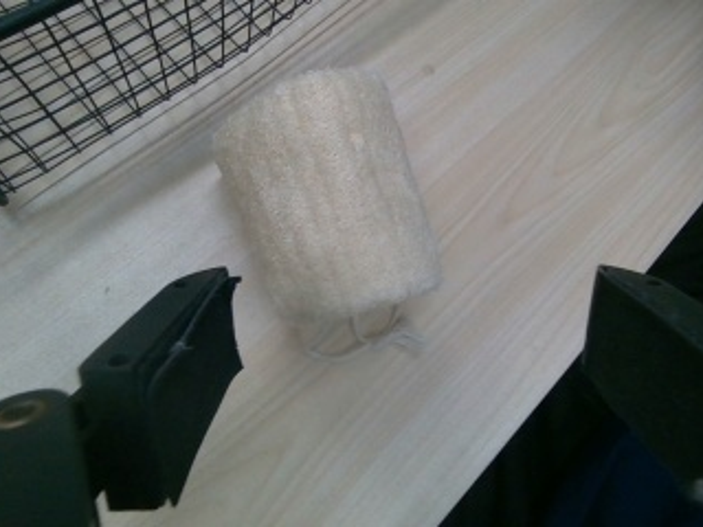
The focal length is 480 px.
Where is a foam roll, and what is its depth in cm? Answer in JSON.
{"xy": [308, 146], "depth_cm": 14.5}
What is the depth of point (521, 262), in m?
0.229
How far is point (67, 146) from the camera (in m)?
0.185
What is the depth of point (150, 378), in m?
0.067
